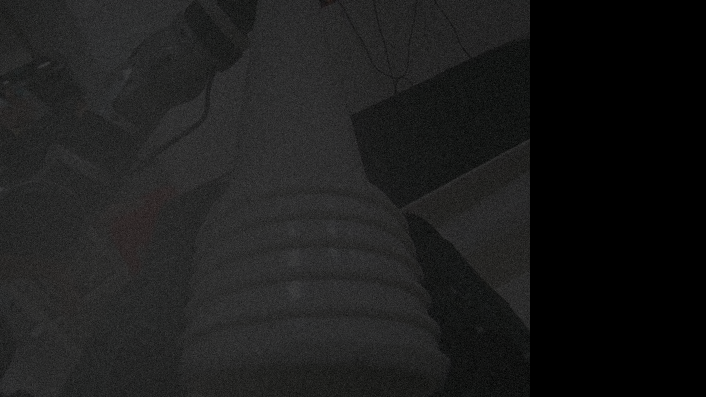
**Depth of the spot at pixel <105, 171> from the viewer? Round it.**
Around 12 inches.

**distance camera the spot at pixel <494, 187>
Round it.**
Around 8 inches.

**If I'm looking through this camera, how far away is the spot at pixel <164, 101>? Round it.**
Around 12 inches.

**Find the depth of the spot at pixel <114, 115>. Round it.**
Around 11 inches.

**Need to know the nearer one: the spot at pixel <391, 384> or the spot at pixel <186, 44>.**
The spot at pixel <391, 384>.

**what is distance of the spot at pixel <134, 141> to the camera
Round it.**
Around 12 inches.

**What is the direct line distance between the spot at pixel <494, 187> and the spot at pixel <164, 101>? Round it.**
Around 10 inches.

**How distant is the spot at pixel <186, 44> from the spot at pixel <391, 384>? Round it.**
Around 11 inches.

